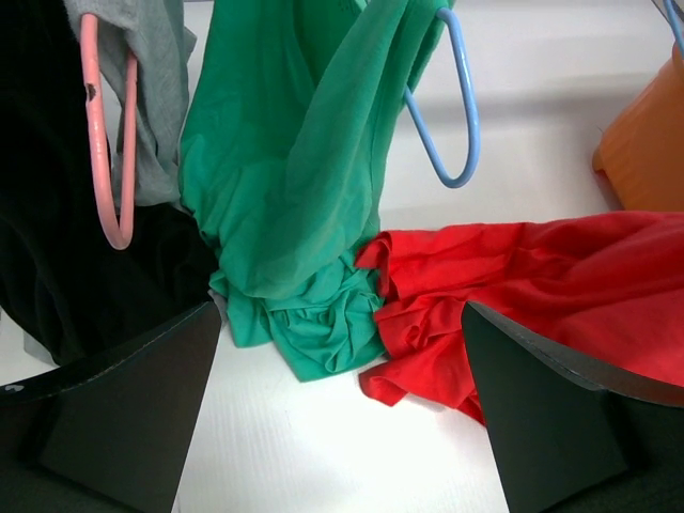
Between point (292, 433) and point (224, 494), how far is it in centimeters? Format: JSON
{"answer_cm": 7.5}
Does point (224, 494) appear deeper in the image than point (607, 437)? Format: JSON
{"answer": true}
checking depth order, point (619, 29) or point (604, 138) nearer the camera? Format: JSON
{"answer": "point (604, 138)"}
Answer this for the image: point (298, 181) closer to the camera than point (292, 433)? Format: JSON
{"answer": true}
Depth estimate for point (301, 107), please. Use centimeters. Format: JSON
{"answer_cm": 34.1}
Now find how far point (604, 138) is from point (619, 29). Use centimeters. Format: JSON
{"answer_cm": 29.3}
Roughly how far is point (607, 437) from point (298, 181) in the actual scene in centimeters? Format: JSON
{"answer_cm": 20.7}
